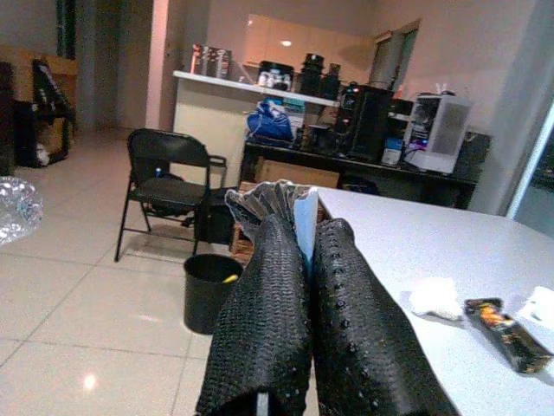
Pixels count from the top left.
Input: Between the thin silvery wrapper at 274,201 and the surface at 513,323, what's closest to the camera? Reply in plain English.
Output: Comparing how far the thin silvery wrapper at 274,201 and the surface at 513,323 are from the camera, the nearer is the thin silvery wrapper at 274,201.
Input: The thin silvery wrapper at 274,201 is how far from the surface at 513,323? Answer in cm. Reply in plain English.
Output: The direct distance between the surface at 513,323 and the thin silvery wrapper at 274,201 works out to 44.9 cm.
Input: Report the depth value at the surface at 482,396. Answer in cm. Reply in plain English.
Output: The camera's distance to the surface at 482,396 comes out to 34.3 cm.
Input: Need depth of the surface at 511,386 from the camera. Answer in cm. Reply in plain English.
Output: In this image, the depth of the surface at 511,386 is roughly 35.7 cm.
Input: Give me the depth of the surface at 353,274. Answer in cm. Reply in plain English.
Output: The surface at 353,274 has a depth from the camera of 6.9 cm.
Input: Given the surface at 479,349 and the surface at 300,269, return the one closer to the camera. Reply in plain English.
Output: Weighing the surface at 479,349 against the surface at 300,269 for camera distance, the nearer is the surface at 300,269.
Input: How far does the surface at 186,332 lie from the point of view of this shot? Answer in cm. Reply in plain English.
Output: The range from the camera to the surface at 186,332 is 129.4 cm.
